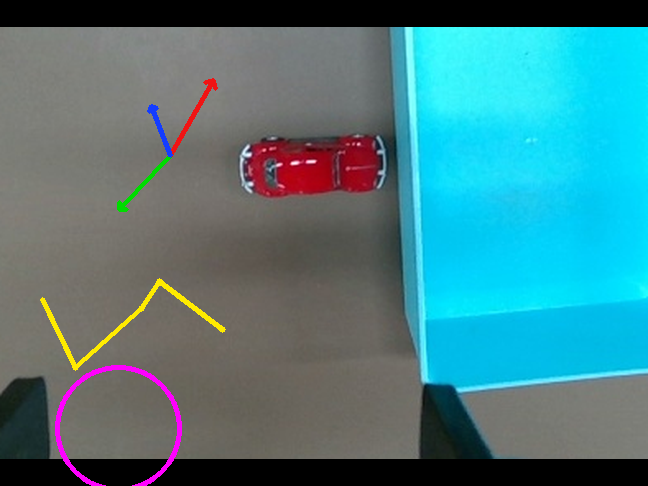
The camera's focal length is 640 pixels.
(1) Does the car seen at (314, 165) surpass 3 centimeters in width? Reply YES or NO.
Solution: YES
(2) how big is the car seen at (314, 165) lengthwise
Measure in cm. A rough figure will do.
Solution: approx. 11 centimeters
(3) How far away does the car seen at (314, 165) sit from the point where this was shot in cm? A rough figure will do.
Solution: approx. 49 centimeters
